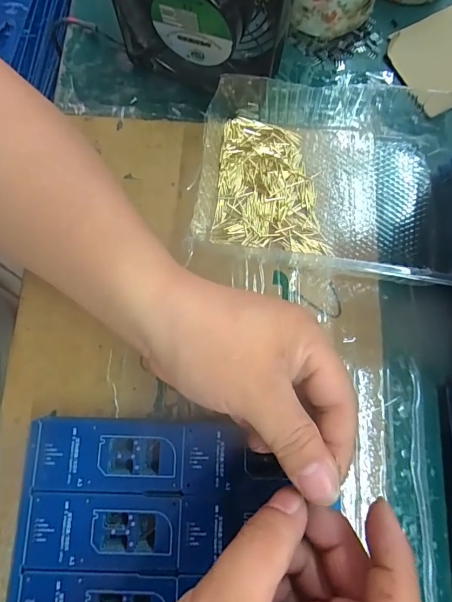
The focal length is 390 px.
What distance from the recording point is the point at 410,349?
28.4 centimetres

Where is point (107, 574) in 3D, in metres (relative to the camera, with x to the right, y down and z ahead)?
(-0.069, 0.158, 0.244)

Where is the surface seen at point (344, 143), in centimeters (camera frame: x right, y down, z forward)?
(9.4, -12.6, 29.5)

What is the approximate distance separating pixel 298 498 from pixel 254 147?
0.763ft

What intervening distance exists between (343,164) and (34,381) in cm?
27.8

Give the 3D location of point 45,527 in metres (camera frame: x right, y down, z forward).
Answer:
(-0.108, 0.134, 0.247)

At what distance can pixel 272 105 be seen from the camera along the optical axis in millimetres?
297

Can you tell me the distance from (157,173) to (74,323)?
12.9cm

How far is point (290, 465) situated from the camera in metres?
0.19

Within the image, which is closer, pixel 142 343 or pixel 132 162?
pixel 142 343

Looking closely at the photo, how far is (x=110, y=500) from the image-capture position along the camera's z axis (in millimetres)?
250

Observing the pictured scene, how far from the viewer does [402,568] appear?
15.8 centimetres

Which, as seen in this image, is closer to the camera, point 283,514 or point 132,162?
point 283,514

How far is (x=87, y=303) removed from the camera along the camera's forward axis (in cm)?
22.0

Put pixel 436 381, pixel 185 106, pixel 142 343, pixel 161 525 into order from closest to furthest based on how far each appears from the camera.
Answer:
pixel 142 343 → pixel 161 525 → pixel 436 381 → pixel 185 106

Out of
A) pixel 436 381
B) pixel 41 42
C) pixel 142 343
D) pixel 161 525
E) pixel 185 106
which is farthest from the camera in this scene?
pixel 41 42

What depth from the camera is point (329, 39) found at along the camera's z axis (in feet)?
1.02

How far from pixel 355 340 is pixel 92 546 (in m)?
0.21

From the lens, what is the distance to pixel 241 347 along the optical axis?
0.606ft

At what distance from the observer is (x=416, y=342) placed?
28.3 cm

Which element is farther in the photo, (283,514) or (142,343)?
(142,343)

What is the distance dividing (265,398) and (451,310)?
0.17m

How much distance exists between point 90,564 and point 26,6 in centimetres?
57.3
